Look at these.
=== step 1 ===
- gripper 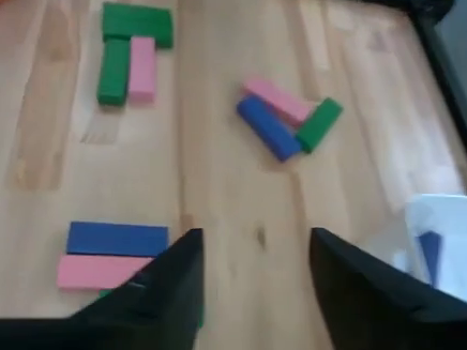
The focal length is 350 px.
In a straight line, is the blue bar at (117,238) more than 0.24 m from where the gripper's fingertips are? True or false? False
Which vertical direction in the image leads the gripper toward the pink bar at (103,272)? Down
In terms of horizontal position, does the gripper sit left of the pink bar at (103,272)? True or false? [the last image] False
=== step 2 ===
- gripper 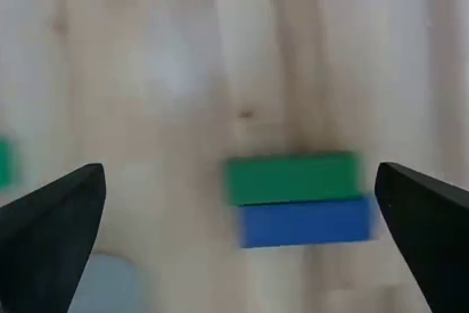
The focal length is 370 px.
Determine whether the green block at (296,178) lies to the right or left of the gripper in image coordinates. Right
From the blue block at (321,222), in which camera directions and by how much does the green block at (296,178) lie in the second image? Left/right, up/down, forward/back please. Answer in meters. Left: 0.014 m, then up: 0.024 m, then back: 0.001 m
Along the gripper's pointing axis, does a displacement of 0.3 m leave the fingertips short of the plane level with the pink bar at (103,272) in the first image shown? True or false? False
